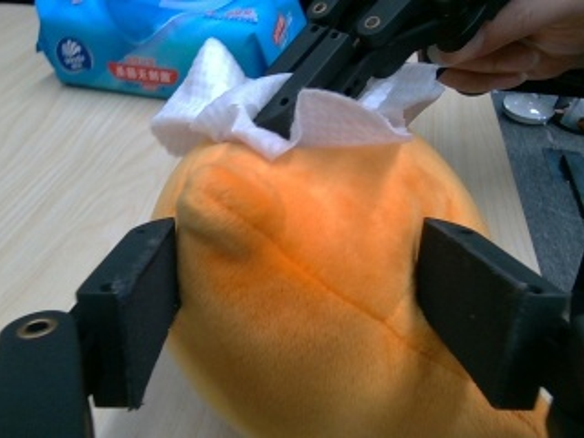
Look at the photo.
how far is point (260, 407) from the fuzzy orange plush toy near (314, 281) in real life
Report lengths in cm. Digits only. 3.2
In this picture, how far from the camera is the fuzzy orange plush toy near (314, 281)? Report lengths in cm. Digits only. 10.0
Of the two, point (117, 148) and point (11, 214), which one is farther back? point (117, 148)
Point (232, 396) and point (135, 314): which of them is farther from the lens? point (232, 396)
Which is further into the scene, point (407, 367) or point (307, 97)? point (307, 97)
Please determine how far apart point (117, 148) and point (307, 97) are. Report lengths in cm. Digits only. 21.3
What's the spatial distance between point (407, 367) and point (135, 314)? Report lengths in cm. Digits only. 5.7
What's the range from the camera to point (260, 407)? Report lengths in cm. Digits only. 8.7
